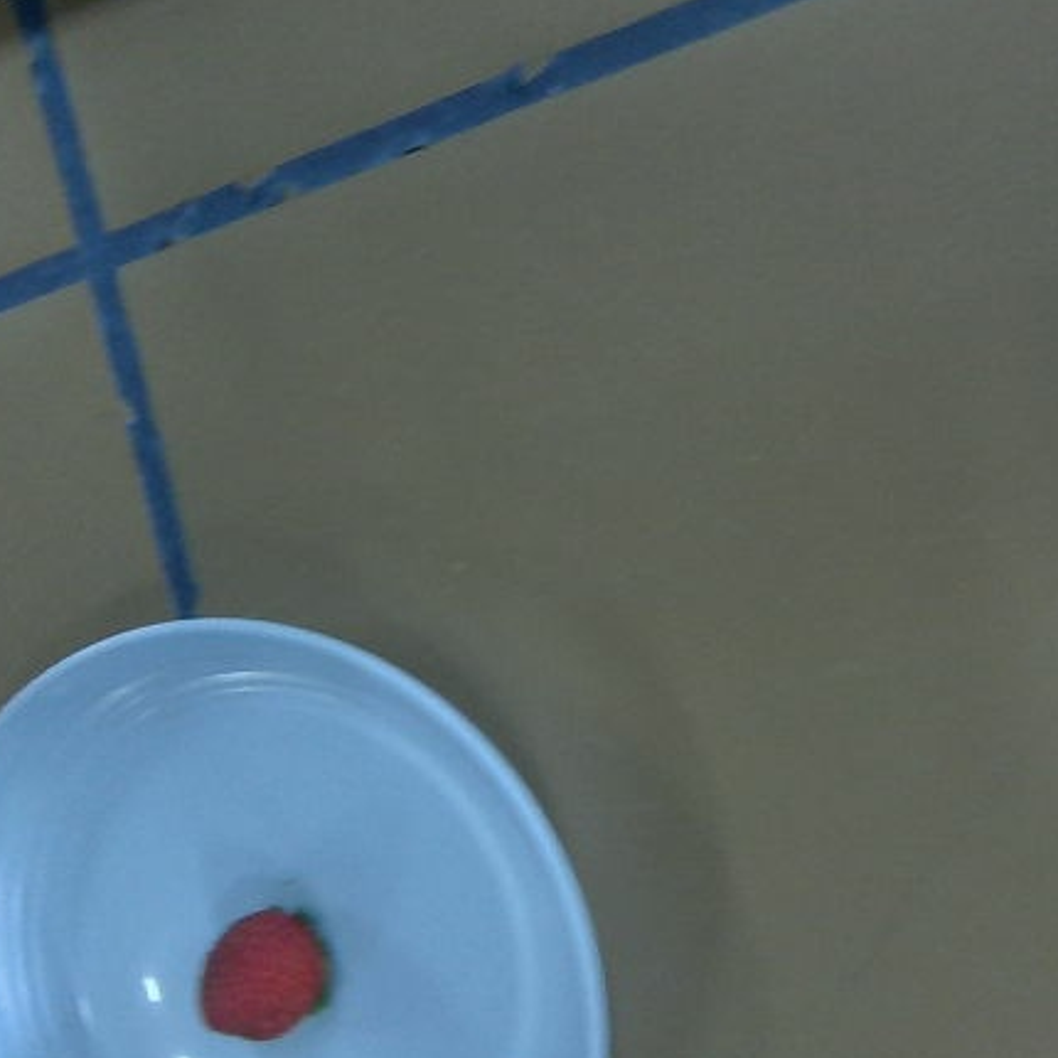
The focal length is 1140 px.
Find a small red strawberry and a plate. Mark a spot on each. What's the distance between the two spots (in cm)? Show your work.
Small red strawberry: at (266, 968), depth ≈ 29.2 cm
Plate: at (195, 773), depth ≈ 31.5 cm
Offset across the image ≈ 5.2 cm
Depth offset = 31.5 − 29.2 = 2.3 cm
Distance = √(offset across the image² + depth offset²) = √(5.2² + 2.3²) = 5.7 cm
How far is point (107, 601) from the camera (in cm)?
32.4
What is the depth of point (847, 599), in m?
0.273
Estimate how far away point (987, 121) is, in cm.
25.9
